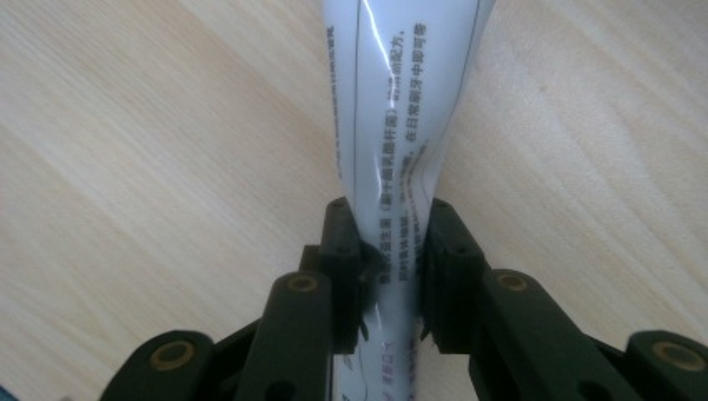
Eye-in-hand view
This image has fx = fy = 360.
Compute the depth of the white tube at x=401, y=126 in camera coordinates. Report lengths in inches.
2.6

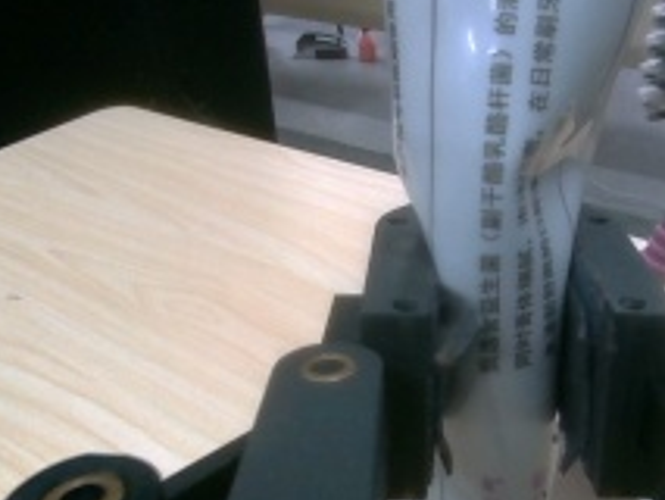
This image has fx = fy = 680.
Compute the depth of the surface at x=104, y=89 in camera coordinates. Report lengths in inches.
56.6

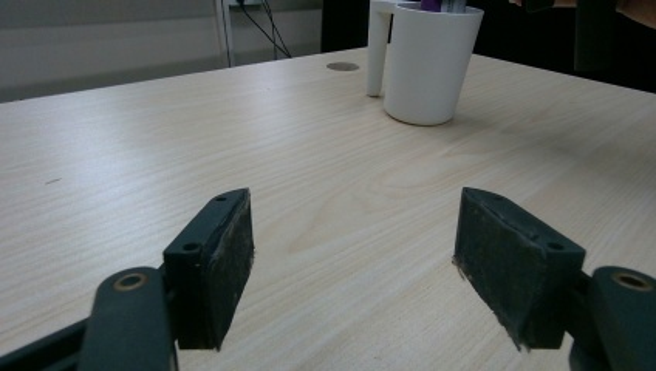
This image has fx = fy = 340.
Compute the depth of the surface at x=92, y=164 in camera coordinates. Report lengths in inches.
9.5

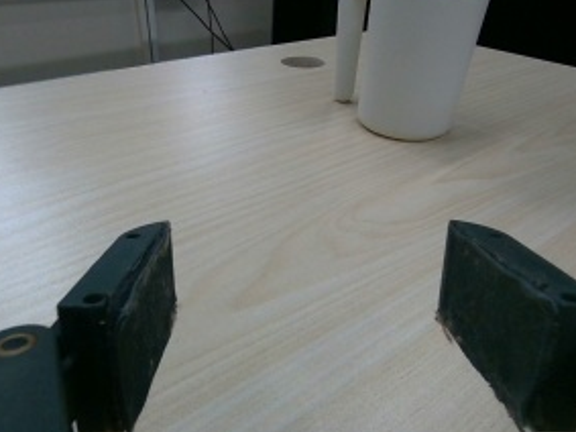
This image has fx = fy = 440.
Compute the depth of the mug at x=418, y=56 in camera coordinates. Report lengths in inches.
11.0

